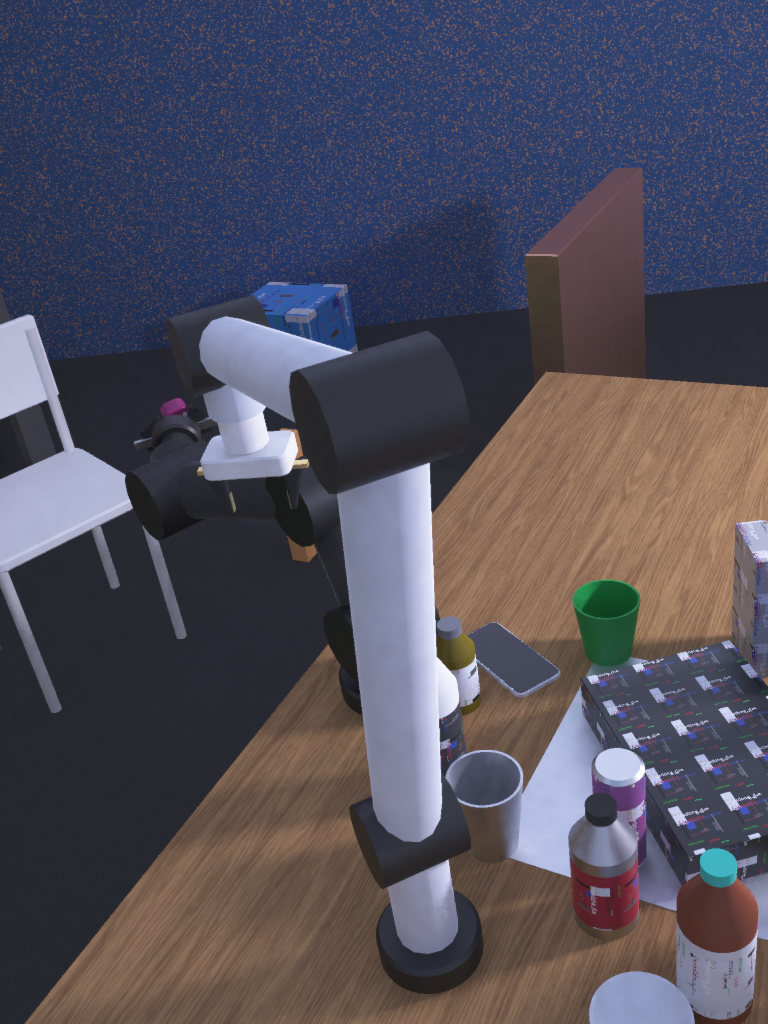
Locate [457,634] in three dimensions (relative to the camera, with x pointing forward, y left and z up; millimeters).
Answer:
(1313, -91, -151)

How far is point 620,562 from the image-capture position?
159.5 cm

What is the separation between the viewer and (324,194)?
14.384 ft

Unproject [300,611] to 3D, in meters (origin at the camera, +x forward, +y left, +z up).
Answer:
(2.916, 0.229, -0.273)

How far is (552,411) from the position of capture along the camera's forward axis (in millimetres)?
2047

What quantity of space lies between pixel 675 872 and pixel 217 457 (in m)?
0.64

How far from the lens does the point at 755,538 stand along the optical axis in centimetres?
129.2

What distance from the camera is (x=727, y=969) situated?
917mm

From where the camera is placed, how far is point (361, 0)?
13.097 ft

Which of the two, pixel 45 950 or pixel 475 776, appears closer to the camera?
pixel 475 776

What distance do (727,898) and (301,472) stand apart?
57.2 centimetres

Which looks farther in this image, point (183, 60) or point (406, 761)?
point (183, 60)

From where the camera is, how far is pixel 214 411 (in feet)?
3.50

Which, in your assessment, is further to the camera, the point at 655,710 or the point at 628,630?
the point at 628,630

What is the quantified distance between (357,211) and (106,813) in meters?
2.85

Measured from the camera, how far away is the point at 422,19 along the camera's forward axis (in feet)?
13.16

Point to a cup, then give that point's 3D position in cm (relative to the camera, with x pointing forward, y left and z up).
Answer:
(489, 787), at (117.9, -11.7, -30.6)

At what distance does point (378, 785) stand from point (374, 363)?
41.9 cm
